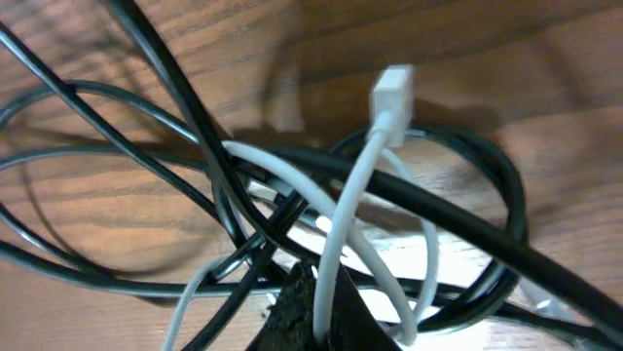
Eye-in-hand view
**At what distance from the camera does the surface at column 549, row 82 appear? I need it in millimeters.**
99 mm

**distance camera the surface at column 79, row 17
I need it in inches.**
4.9 in

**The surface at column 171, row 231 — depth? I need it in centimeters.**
15.2 cm

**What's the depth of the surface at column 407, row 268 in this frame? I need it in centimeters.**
13.2 cm

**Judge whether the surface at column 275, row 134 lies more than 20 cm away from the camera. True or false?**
false

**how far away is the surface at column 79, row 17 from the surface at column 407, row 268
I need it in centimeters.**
16.8 cm

